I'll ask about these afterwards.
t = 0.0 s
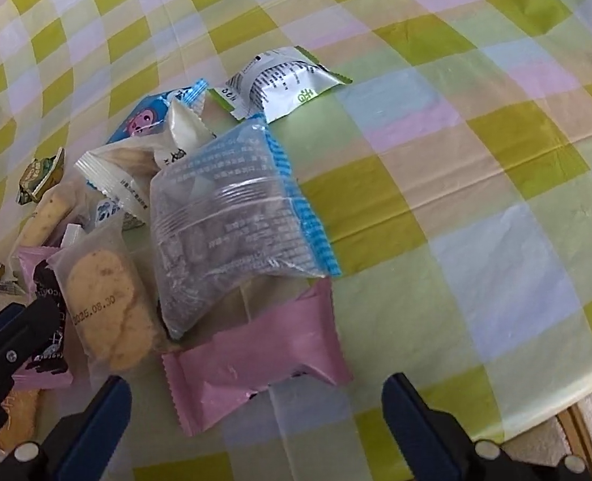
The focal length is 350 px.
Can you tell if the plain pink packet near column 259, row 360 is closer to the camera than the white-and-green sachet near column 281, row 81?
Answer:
yes
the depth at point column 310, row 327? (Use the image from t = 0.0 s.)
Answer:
11.6 cm
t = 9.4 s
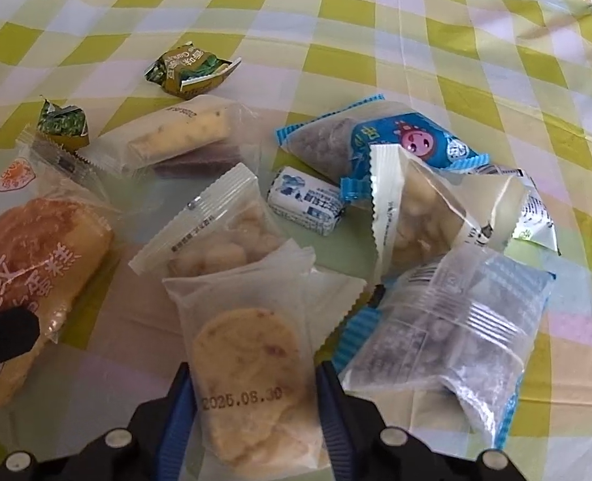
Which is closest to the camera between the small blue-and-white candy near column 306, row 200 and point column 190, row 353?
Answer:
point column 190, row 353
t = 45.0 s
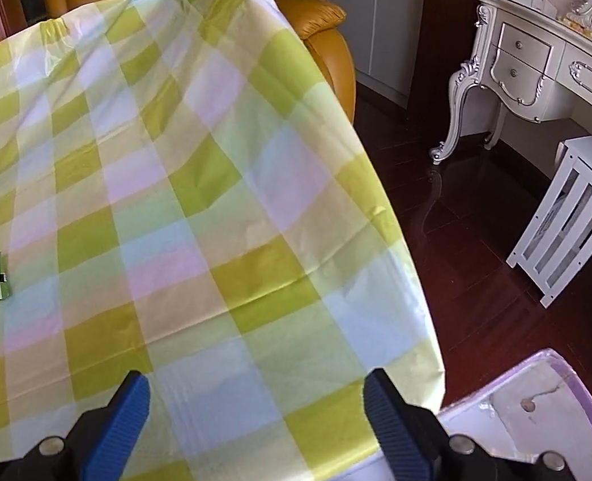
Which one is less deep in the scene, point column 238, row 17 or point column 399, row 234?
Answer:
point column 399, row 234
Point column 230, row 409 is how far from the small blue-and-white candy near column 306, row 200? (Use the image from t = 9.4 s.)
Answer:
9.5 cm
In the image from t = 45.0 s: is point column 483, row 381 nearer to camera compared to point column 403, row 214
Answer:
yes
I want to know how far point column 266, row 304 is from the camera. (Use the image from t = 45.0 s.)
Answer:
21.7 cm
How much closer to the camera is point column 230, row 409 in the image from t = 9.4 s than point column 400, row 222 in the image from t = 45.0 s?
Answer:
107.7 cm
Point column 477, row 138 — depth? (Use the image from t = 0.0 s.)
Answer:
16.3 cm
